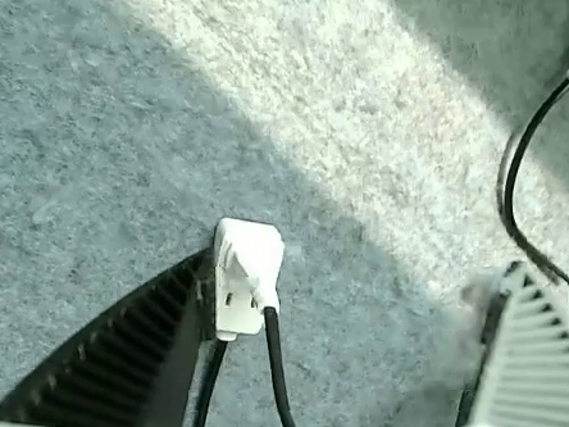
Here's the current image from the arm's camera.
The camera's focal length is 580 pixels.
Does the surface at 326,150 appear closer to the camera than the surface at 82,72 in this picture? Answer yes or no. no
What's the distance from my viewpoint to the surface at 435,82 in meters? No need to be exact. 0.28
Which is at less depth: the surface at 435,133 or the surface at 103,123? surface at 103,123
